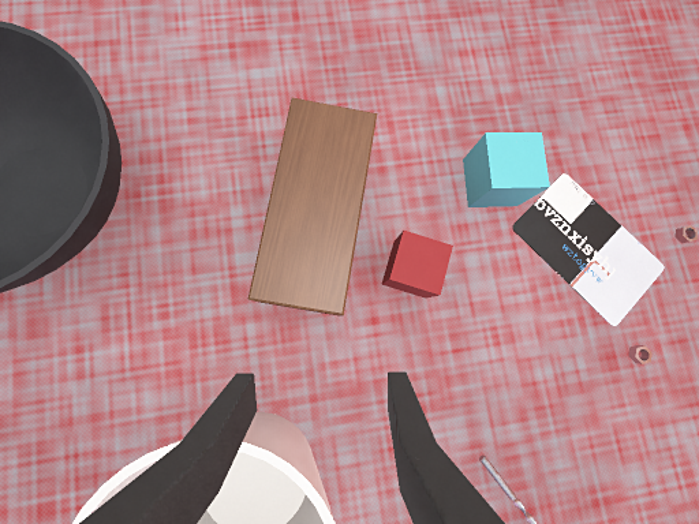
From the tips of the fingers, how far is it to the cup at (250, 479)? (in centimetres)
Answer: 12.6 cm
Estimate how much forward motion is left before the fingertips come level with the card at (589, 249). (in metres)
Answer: 0.133 m
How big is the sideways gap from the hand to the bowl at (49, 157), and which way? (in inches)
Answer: left: 6.7 in
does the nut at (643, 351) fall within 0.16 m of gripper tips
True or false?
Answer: false
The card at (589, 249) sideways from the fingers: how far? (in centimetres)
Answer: right: 15.5 cm
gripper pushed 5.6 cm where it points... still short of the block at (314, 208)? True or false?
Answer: true
